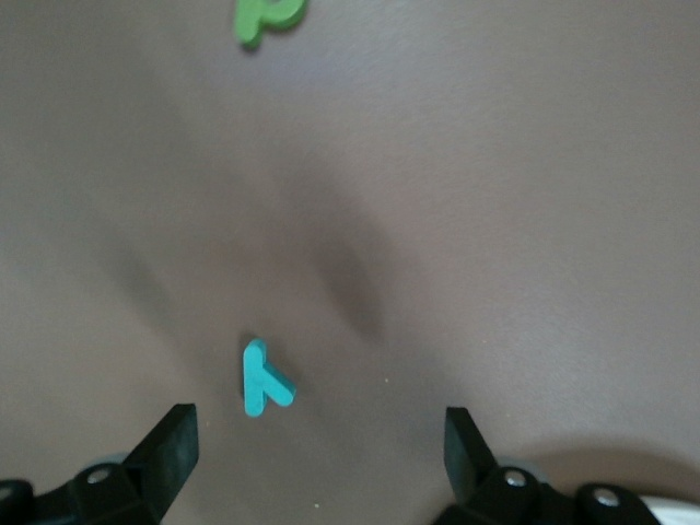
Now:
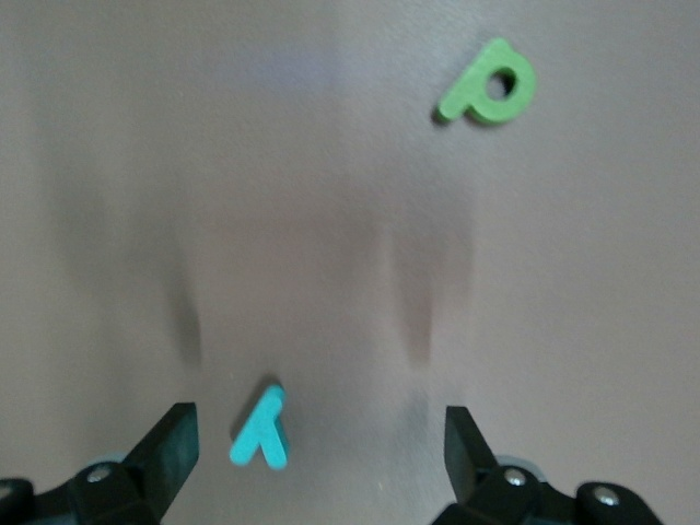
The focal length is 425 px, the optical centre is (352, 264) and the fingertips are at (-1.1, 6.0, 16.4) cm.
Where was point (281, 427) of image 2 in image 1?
[275, 369]
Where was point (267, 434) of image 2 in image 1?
[265, 381]
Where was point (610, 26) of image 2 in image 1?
out of view
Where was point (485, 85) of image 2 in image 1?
out of view
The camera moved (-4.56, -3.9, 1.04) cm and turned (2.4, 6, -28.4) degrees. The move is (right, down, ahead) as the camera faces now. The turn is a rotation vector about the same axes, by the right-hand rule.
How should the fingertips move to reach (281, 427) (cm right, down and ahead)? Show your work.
Match in image 1: (275, 369)
Lens distortion: small
Corrected for the turn = (275, 369) rotated by (-2.4, -6, 28.4) degrees = (182, 328)
Shift in x = 182 − 281 = -99 px
Pixels from centre = 182 − 352 = -170 px
Depth = (focal length × move right − pixels from centre × move ahead) / shift = (425 × (-4.56) − (-170) × 1.04) / (-99) = (-1938 − (-176.8)) / (-99) = -1761.2 / (-99) = 17.8 cm
Right of the camera = (x − centre x) × depth / focal length = (281 − 352) × 17.8 / 425 = -3.0 cm
Down from the camera = (y − centre y) × depth / focal length = (427 − 264) × 17.8 / 425 = 6.8 cm
From the fingertips = (right, down, depth) − fingertips = (-3.0, 6.8, 17.8) − (-1.1, 6.0, 16.4) = (-1.9, 0.8, 1.4) cm
Between the fingers? maybe
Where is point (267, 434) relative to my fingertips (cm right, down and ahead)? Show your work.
Match in image 1: (265, 381)
Lens distortion: small
Corrected for the turn = (265, 381) rotated by (-2.4, -6, 28.4) degrees = (166, 335)
Shift in x = 166 − 267 = -101 px
Pixels from centre = 166 − 352 = -186 px
Depth = (focal length × move right − pixels from centre × move ahead) / shift = (425 × (-4.56) − (-186) × 1.04) / (-101) = (-1938 − (-193.44)) / (-101) = -1744.56 / (-101) = 17.3 cm
Right of the camera = (x − centre x) × depth / focal length = (267 − 352) × 17.3 / 425 = -3.5 cm
Down from the camera = (y − centre y) × depth / focal length = (434 − 264) × 17.3 / 425 = 6.9 cm
From the fingertips = (right, down, depth) − fingertips = (-3.5, 6.9, 17.3) − (-1.1, 6.0, 16.4) = (-2.4, 0.9, 0.9) cm
Between the fingers? maybe
